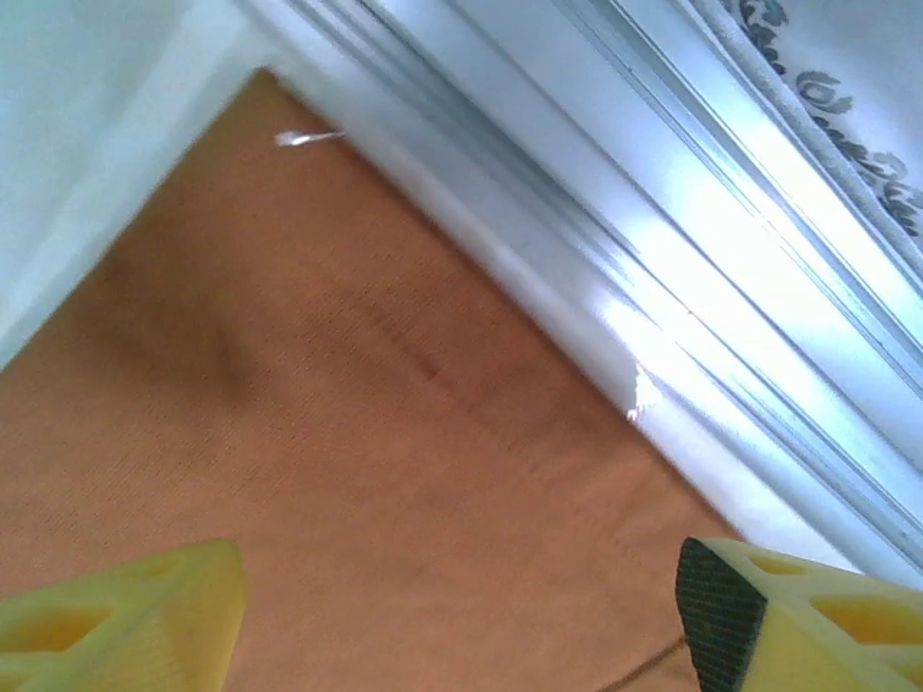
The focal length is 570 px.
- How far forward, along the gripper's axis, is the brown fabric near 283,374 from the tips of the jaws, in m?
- 0.029 m
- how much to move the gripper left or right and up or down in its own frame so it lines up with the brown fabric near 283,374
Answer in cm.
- 3.5 cm to the left, 2.0 cm up
